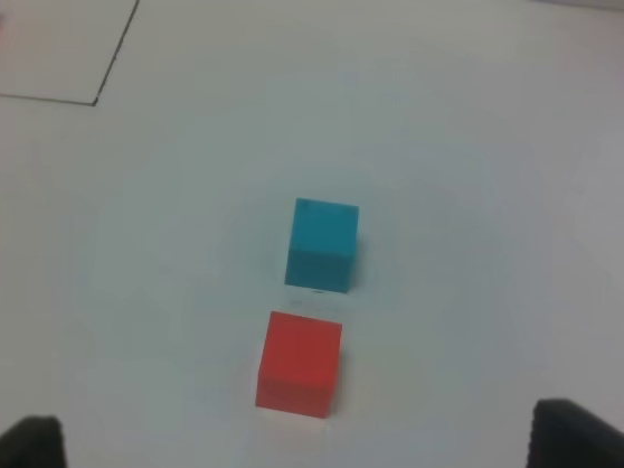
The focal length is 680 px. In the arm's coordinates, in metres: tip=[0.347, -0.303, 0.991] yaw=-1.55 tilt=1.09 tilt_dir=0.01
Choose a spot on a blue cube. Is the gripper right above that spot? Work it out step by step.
Blue cube: pixel (322, 242)
Where the gripper would land: below the picture
Error right in the picture: about 0.045 m
Error up in the picture: about 0.220 m
Picture right, in the arm's axes = (cos(yaw), sin(yaw)) = (cos(-1.55), sin(-1.55)) = (0.021, -1.000)
Picture up, in the arm's axes = (-sin(yaw), cos(yaw)) = (1.000, 0.021)
Move = error right * picture right + error up * picture up = 0.045 * (0.021, -1.000) + 0.220 * (1.000, 0.021) = (0.221, -0.040) m
Target = tip + move = (0.347, -0.303) + (0.221, -0.040) = (0.568, -0.343) m
Distance to move = sqrt(0.221^2 + (-0.040)^2) = 0.225 m
Lined up (within 0.02 m)? 0.225 >= 0.02, so no
